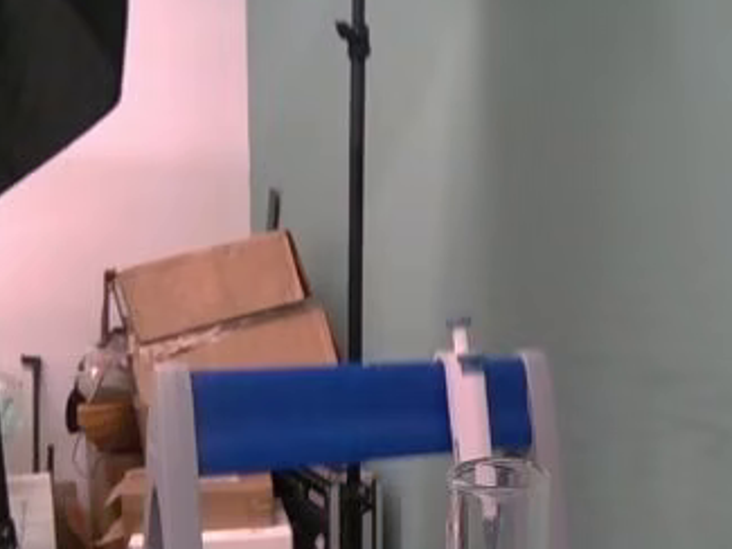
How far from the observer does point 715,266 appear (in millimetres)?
928

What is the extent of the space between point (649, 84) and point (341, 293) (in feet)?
3.601

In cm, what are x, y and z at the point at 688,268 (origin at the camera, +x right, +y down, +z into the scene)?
(35.9, -0.7, 96.9)

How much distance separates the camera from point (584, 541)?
1.146 meters

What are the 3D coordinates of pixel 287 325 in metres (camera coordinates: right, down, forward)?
(-0.156, 0.105, 1.813)

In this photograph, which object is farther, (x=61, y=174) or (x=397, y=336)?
(x=61, y=174)

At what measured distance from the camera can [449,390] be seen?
0.638 meters

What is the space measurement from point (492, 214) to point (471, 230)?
0.231ft

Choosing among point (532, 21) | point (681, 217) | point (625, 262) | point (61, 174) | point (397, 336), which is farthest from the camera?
point (61, 174)

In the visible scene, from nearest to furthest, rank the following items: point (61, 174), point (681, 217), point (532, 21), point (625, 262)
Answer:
point (681, 217), point (625, 262), point (532, 21), point (61, 174)

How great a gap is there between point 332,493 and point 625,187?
88.3cm

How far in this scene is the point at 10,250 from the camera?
2.600m

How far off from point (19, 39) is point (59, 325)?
1.572 metres

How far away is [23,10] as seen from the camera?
1.204 meters

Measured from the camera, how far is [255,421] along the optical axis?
0.587 meters

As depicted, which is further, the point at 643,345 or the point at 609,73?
the point at 609,73

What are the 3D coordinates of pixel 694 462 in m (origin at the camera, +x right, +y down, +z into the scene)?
(0.369, 0.210, 0.952)

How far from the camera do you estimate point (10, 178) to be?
3.887 feet

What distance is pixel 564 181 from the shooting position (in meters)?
1.194

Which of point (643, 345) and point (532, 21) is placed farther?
point (532, 21)

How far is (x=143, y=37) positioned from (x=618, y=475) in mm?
2082

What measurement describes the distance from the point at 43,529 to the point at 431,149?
873 mm

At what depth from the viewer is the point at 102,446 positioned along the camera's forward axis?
7.000 ft
